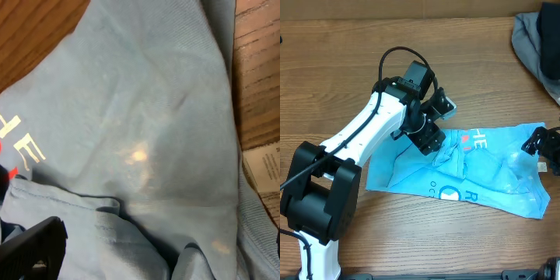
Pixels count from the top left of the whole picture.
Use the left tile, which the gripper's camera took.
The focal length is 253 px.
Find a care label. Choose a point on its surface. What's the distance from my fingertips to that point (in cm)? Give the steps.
Where the fingertips would meet: pixel (170, 231), depth ≈ 9.5 cm
Care label: pixel (272, 168), depth ≈ 13.6 cm
Ahead = object depth - fingertip depth = 13.6 - 9.5 = 4.1 cm
Right of the fingertips ≈ 5.5 cm
Down from the fingertips ≈ -1.9 cm
Straight-line distance = sqrt(ahead^2 + right^2 + down^2) = sqrt(4.1^2 + 5.5^2 + (-1.9)^2) = 7.1 cm
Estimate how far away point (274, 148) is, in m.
0.13
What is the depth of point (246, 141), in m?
0.14
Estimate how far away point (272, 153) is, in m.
0.13
